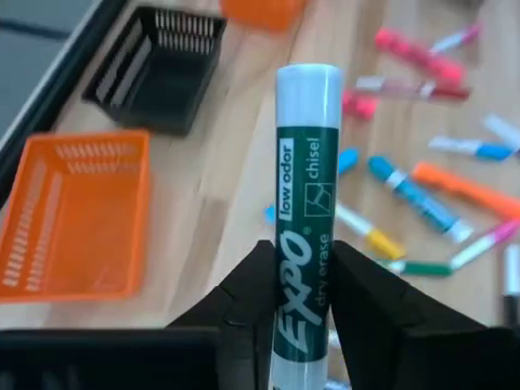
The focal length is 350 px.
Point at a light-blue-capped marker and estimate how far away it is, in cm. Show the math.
Pixel: (488, 151)
Edges: (431, 139), (511, 155)
Span in pixels = sqrt((511 - 431)**2 + (155 - 139)**2) = 82 px
Actual span ~ 8.6 cm
Depth = focal length * actual span / span in pixels = 350 * 8.6 / 82 = 36.7 cm
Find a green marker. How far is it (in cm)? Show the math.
Pixel: (309, 81)
Edges: (276, 226), (332, 227)
Span in pixels = sqrt((332 - 276)**2 + (227 - 226)**2) = 56 px
Actual span ~ 1.5 cm
Depth = focal length * actual span / span in pixels = 350 * 1.5 / 56 = 9.4 cm
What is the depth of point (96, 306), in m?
0.313
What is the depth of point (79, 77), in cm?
42.6
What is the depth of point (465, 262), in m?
0.334
